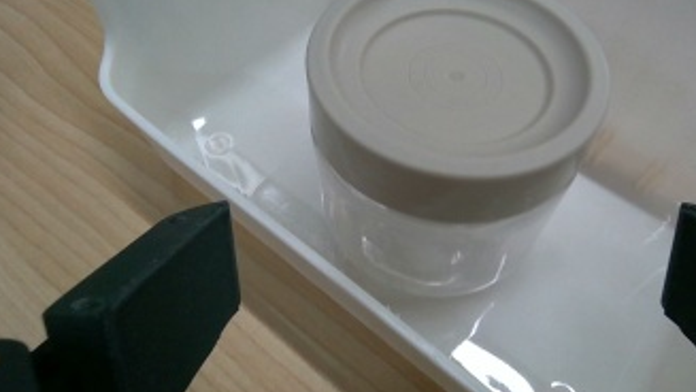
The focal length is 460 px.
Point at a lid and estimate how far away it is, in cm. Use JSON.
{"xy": [456, 64], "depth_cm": 12.7}
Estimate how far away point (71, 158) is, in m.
0.205
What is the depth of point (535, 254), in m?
0.189
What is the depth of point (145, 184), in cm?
20.0
